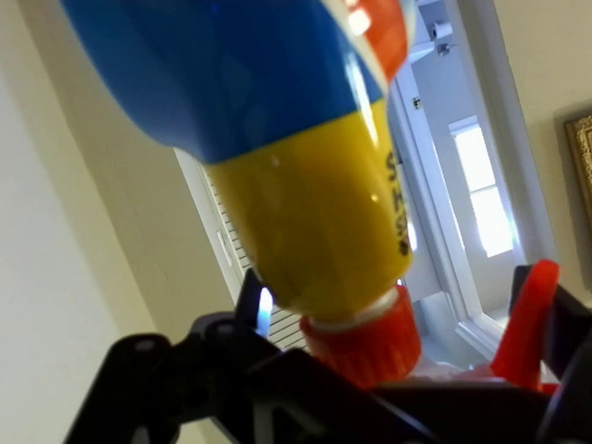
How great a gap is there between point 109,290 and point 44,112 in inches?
16.58

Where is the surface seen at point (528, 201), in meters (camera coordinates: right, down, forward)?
(0.638, -0.055, 1.224)

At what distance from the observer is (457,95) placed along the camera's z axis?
2400 mm

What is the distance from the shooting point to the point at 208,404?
0.116 metres

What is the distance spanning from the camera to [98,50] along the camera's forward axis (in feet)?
0.305

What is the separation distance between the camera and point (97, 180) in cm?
113.9

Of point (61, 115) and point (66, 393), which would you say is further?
point (61, 115)

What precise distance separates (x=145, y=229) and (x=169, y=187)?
122mm

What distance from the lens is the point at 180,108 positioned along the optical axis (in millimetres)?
92

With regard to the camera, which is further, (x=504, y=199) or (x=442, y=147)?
(x=442, y=147)

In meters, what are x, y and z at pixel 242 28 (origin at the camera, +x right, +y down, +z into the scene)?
(-0.010, -0.034, 0.081)

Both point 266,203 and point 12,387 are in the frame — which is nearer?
point 266,203

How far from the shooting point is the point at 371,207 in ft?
0.331

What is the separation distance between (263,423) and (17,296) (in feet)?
2.455

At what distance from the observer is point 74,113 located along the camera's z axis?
1.121 m

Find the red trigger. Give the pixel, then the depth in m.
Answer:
(526,321), 0.143 m

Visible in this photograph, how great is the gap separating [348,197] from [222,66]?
37 millimetres

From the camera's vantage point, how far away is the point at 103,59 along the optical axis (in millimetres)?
94
